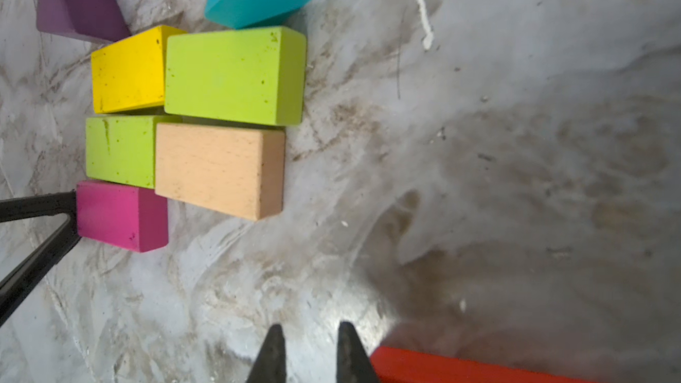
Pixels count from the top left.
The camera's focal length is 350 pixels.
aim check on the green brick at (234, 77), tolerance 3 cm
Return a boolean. false
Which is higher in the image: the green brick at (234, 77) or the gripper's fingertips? the green brick at (234, 77)
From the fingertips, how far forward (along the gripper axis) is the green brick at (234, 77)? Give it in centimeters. 5.5 cm
